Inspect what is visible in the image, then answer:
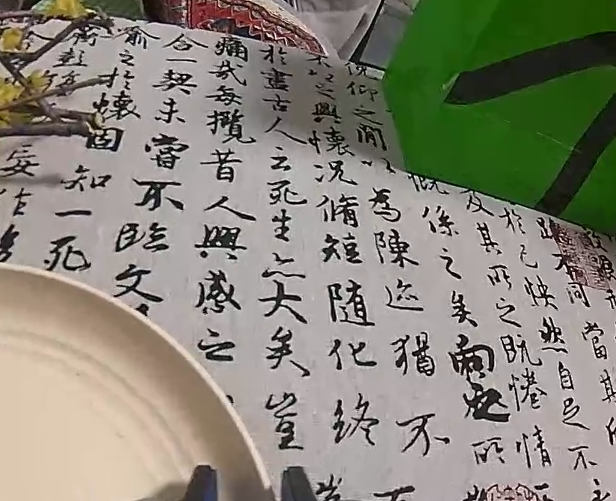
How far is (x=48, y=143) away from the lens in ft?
0.831

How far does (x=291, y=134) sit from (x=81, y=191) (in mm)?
122

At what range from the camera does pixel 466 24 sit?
27.0 cm

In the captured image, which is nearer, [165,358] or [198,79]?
[165,358]

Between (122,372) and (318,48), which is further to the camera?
(318,48)

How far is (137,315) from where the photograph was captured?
16.4cm

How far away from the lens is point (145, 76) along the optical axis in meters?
0.309

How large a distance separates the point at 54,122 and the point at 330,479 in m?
0.209

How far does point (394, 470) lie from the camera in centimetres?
19.8

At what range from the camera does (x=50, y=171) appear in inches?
9.52

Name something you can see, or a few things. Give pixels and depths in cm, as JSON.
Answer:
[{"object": "green paper bag", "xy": [605, 18], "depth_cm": 23.6}]

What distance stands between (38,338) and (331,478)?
114mm

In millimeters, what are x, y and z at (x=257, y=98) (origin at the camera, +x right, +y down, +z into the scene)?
(-28, -91, 323)

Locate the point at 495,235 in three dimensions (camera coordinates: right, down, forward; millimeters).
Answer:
(108, -11, 309)

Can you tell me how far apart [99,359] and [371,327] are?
0.119m

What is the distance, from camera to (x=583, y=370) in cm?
26.6

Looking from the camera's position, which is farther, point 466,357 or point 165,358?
point 466,357

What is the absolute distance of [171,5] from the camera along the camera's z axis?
1.787 ft
